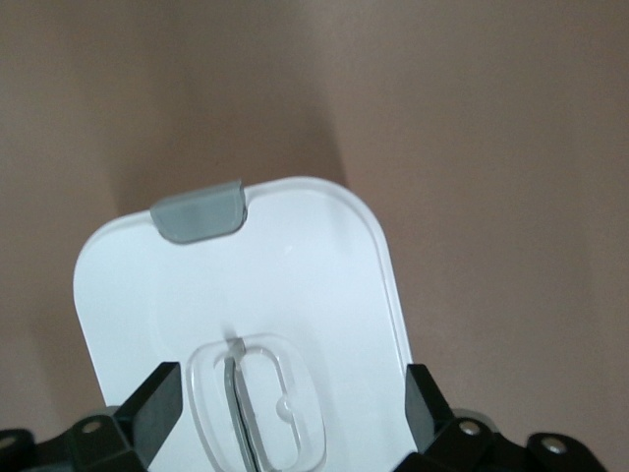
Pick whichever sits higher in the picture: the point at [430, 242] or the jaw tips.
the point at [430, 242]

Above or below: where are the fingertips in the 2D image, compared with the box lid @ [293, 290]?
below

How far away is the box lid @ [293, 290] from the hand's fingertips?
10.3 centimeters

